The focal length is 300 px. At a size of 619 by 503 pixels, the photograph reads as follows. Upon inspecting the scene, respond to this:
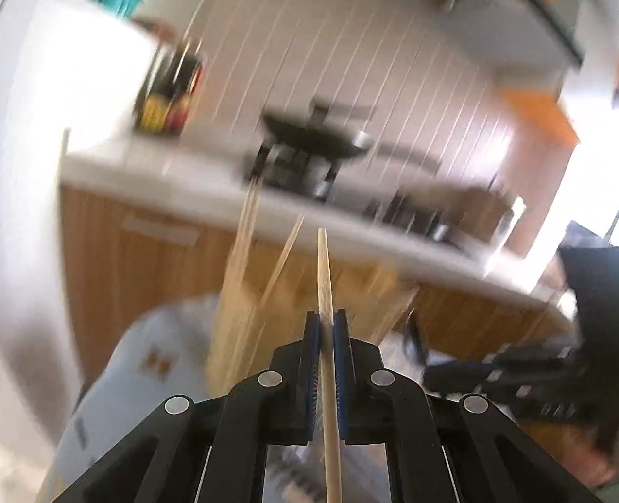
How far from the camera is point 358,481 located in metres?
0.21

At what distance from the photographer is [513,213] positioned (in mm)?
971

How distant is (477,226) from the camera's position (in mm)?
1057

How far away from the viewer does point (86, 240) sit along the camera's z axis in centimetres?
42.8

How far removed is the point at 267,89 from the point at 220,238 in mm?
636

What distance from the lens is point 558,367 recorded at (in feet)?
0.45

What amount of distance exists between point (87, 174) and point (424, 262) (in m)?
0.65

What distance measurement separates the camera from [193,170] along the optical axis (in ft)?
1.65

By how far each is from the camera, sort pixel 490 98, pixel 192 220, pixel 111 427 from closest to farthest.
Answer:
1. pixel 111 427
2. pixel 192 220
3. pixel 490 98

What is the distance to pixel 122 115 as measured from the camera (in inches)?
21.53

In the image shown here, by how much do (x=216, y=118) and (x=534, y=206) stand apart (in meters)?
1.54

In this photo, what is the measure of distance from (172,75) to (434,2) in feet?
2.70

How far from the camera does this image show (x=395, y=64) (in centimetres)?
89.7

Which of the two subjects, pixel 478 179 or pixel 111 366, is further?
pixel 478 179

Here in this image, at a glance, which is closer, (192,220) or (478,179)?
(192,220)

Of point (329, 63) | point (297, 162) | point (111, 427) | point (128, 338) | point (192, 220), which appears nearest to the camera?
point (111, 427)

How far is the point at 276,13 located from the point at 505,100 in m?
1.05

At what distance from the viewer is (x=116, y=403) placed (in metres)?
0.20

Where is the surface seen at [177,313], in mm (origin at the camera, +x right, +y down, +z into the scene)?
(-171, 79, 355)

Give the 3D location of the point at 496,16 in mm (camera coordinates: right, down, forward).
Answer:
(587, -764, 593)

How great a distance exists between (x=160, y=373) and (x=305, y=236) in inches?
12.61

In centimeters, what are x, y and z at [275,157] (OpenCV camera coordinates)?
(-9.0, -24.0, 74.1)

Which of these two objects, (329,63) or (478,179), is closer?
(329,63)
